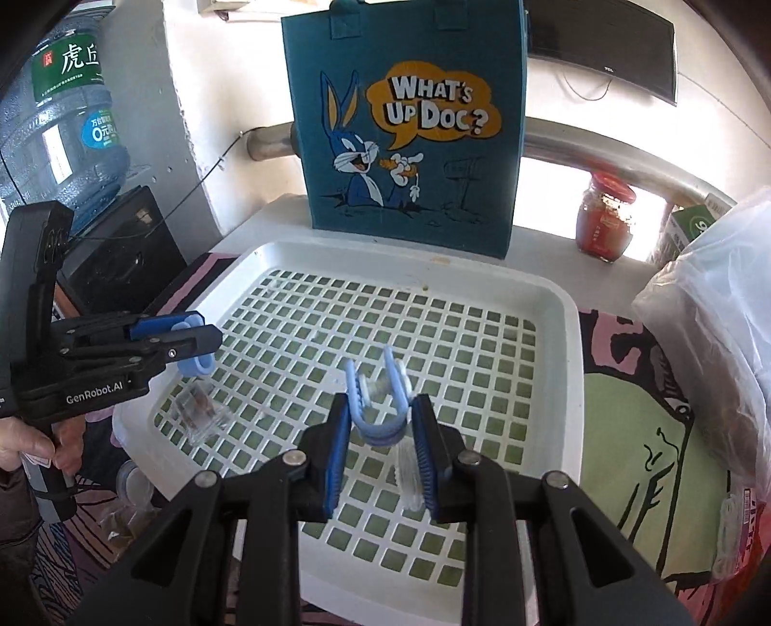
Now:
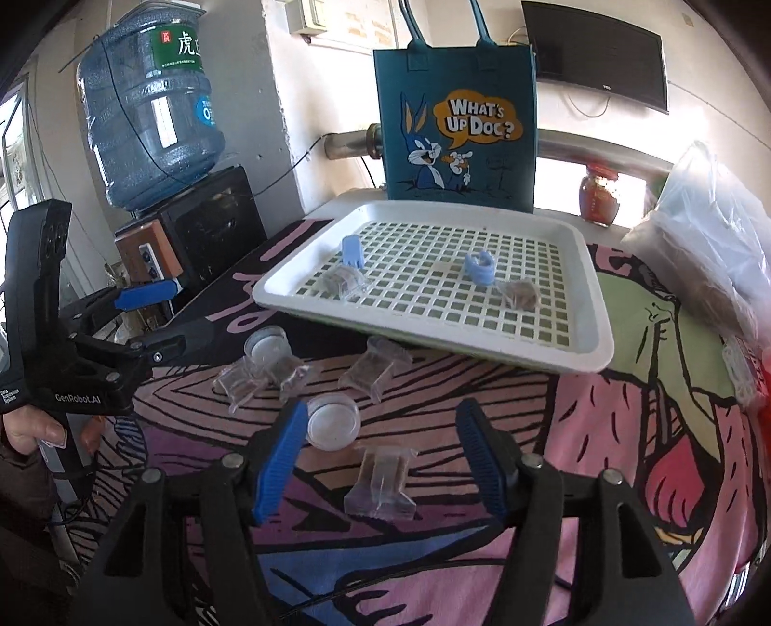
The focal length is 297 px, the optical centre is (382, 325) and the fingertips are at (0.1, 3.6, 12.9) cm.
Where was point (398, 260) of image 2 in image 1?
[290, 345]
